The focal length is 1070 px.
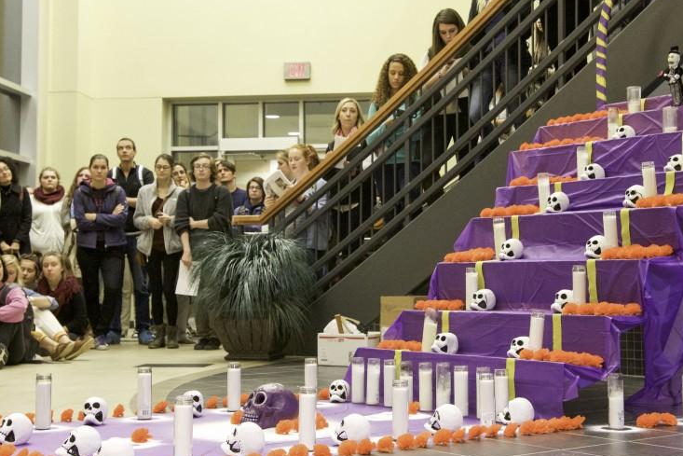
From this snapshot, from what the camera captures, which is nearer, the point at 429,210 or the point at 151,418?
the point at 151,418

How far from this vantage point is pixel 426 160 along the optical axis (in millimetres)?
7422

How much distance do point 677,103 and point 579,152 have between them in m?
0.72

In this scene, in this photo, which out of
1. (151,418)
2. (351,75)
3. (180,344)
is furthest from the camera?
(351,75)

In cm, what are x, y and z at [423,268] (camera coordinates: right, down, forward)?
(56, 27, 728)

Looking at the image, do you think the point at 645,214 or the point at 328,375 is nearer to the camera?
the point at 645,214

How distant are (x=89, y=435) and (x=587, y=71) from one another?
4387 mm

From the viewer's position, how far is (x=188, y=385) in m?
5.98

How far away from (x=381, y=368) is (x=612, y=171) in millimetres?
1843

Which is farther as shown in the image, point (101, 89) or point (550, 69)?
point (101, 89)

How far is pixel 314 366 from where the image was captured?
4.86m

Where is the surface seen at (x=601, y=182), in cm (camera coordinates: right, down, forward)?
(141, -25, 575)

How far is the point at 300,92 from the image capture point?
12.9 metres

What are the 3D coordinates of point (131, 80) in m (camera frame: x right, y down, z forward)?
(-2.60, -1.82, 13.21)

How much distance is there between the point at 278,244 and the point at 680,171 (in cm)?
318

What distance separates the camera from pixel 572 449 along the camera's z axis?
12.8ft

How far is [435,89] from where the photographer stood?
7294 millimetres

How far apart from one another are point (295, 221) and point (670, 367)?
3826 mm

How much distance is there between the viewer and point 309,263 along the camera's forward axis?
26.0 ft

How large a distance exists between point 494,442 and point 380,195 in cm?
370

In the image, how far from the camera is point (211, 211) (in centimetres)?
876

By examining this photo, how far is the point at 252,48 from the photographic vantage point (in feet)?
42.8

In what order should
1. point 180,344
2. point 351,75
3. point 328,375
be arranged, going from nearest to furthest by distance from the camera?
point 328,375
point 180,344
point 351,75
